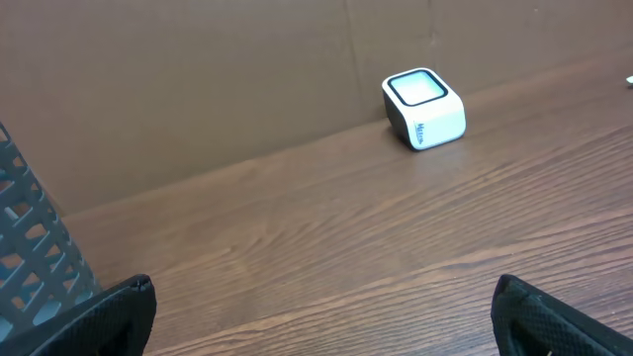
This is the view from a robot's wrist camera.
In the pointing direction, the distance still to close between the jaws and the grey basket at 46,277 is 11.0 centimeters.
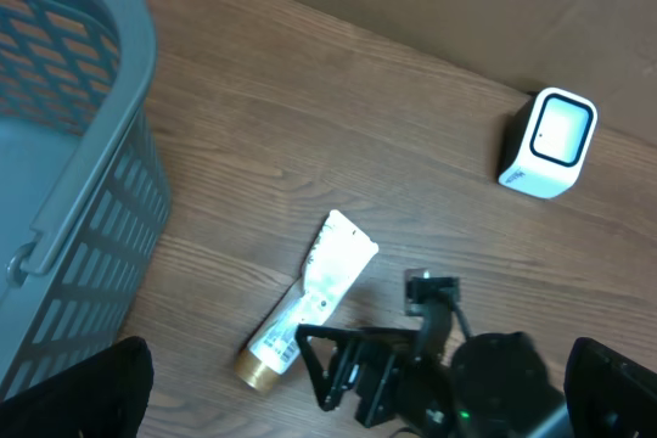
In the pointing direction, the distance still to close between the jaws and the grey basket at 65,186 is 11.1 centimeters.
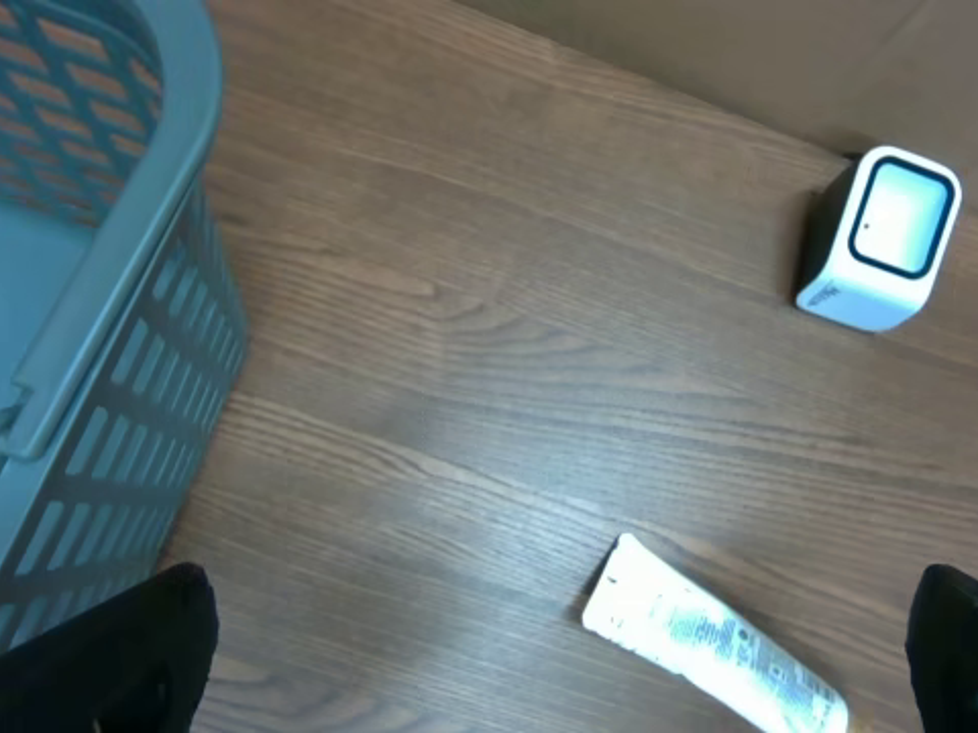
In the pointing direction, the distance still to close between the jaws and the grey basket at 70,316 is 11.0 centimeters.
